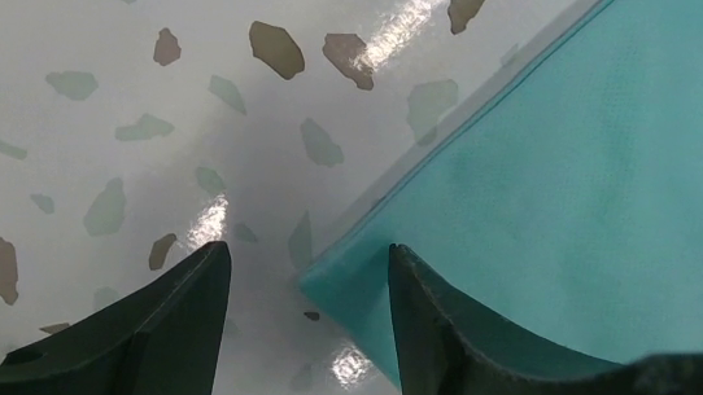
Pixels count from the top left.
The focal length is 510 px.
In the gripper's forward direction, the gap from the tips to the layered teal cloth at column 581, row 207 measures 19 mm.
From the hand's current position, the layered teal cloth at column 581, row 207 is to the right.
